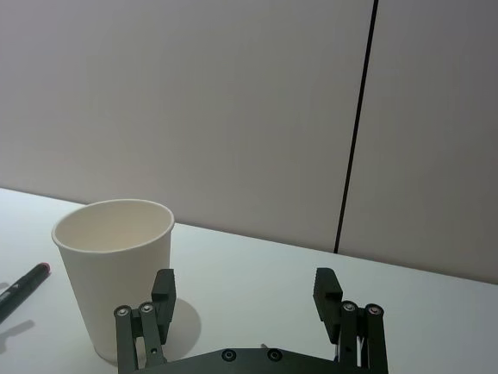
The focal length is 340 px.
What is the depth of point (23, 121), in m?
0.55
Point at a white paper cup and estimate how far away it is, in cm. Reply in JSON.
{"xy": [108, 230], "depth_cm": 29.6}
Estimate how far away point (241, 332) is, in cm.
31.0
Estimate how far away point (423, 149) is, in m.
0.36
